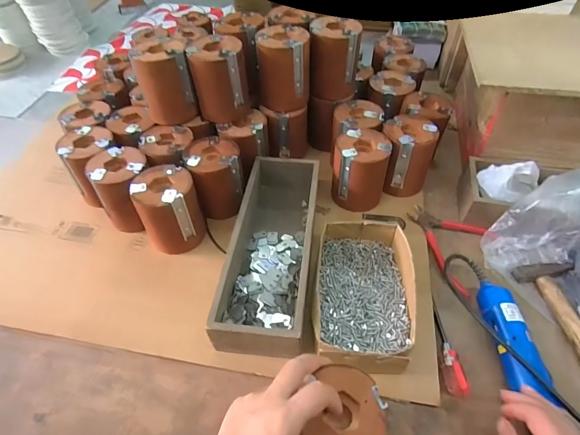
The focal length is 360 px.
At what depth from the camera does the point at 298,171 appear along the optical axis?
0.624 m

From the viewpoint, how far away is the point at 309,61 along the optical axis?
0.541 m

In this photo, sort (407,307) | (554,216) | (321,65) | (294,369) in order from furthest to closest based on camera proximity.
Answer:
(321,65), (554,216), (407,307), (294,369)

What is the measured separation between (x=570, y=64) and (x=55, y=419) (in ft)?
2.470

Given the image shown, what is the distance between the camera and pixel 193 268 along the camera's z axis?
48.9 cm

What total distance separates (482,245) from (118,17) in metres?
1.134

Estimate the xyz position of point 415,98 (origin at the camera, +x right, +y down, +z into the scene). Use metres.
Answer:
(0.204, -0.192, 0.583)

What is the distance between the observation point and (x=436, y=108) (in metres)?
0.575

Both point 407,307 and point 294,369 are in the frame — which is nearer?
point 294,369

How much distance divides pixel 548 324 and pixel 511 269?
0.078 m

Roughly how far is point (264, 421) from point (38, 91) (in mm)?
915

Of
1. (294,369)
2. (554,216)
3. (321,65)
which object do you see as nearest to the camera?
(294,369)

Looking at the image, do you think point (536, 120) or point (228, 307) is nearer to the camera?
point (228, 307)

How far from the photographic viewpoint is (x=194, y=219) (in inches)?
19.60

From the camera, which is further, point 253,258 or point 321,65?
point 321,65

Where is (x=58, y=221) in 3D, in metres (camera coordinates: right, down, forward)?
(-0.354, 0.006, 0.552)

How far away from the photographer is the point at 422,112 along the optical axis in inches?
21.99

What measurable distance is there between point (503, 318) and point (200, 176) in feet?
1.348

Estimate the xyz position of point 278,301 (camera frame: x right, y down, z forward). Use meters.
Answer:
(-0.014, 0.102, 0.435)

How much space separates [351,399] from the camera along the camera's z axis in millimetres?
310

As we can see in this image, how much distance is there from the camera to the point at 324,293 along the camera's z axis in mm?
441

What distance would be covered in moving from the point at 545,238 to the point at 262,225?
39.4cm

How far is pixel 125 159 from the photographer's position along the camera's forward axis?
0.501 m
